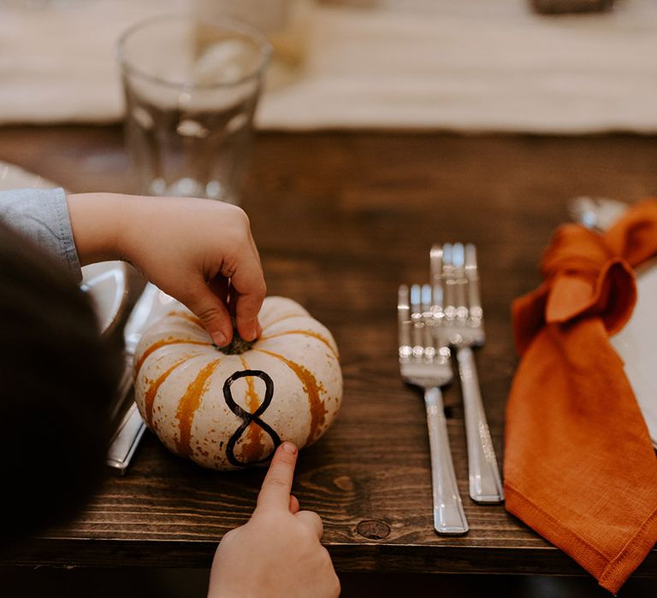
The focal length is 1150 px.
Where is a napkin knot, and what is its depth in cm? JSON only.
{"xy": [577, 286], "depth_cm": 64.4}
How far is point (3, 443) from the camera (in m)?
0.478
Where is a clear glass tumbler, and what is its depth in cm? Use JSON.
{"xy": [191, 102], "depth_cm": 75.3}
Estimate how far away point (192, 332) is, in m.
0.580
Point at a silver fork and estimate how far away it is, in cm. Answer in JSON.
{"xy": [464, 337], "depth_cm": 65.2}
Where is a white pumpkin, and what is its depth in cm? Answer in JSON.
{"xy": [237, 385], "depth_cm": 54.8}
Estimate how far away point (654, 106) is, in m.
0.900
